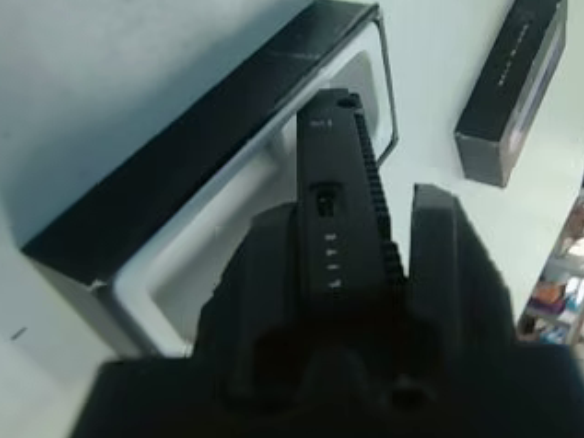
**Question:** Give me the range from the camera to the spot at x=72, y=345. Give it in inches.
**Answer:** 5.1 in

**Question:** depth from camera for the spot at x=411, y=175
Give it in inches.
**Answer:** 10.3 in

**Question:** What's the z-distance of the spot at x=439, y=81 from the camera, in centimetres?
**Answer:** 25.5 cm

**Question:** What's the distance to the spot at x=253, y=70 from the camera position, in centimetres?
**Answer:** 13.9 cm

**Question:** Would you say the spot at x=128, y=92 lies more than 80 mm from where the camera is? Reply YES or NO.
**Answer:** YES

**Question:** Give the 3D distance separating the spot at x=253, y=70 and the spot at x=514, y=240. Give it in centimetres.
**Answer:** 47.5 cm

